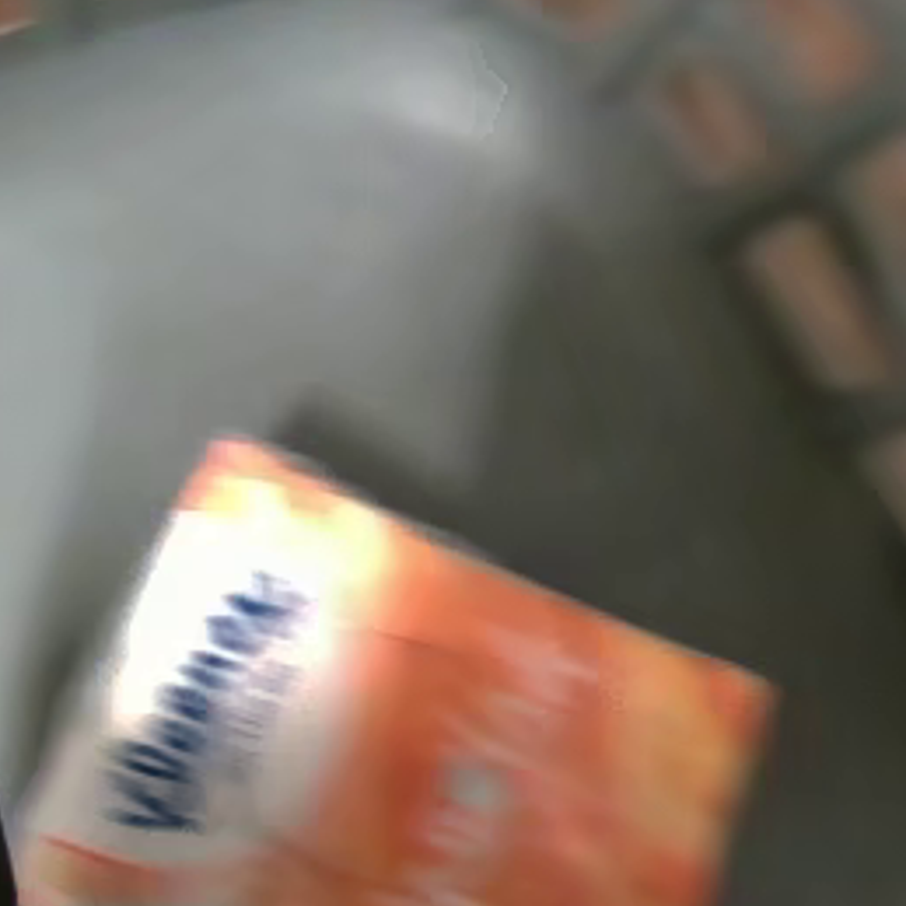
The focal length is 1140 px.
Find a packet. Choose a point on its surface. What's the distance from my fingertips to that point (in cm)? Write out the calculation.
Where the fingertips would meet: pixel (541, 853), depth ~ 9.5 cm
Packet: pixel (390, 785), depth ~ 12.6 cm
Ahead = object depth - fingertip depth = 12.6 - 9.5 = 3.1 cm
Right of the fingertips ~ -1.7 cm
Down from the fingertips ~ 0.4 cm
Total distance = sqrt(ahead**2 + right**2 + down**2) = sqrt(3.1**2 + (-1.7)**2 + 0.4**2) = 3.6 cm
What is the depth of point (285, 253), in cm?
16.4
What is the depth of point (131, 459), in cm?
15.0
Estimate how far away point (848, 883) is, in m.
0.17
